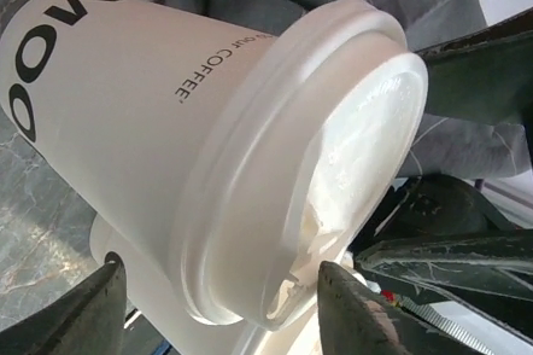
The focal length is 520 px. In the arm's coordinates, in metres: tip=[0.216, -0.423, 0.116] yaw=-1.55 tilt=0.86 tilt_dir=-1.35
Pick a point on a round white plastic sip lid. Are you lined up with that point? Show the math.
Round white plastic sip lid: pixel (324, 106)
Going straight down, the gripper lands at: (218, 269)
Offset right in the image ≈ 0.011 m
Offset up in the image ≈ 0.056 m
Image right, in the arm's axes = (cos(yaw), sin(yaw)) = (cos(-1.55), sin(-1.55)) = (0.021, -1.000)
Image up, in the arm's axes = (-sin(yaw), cos(yaw)) = (1.000, 0.021)
Move = offset right × image right + offset up × image up = 0.011 × (0.021, -1.000) + 0.056 × (1.000, 0.021) = (0.056, -0.010) m
Goal = tip + move = (0.216, -0.423) + (0.056, -0.010) = (0.272, -0.433) m
Length of the move = √(0.056² + (-0.010)²) = 0.057 m
Lined up (within 0.02 m)? 0.057 ≥ 0.02, so no
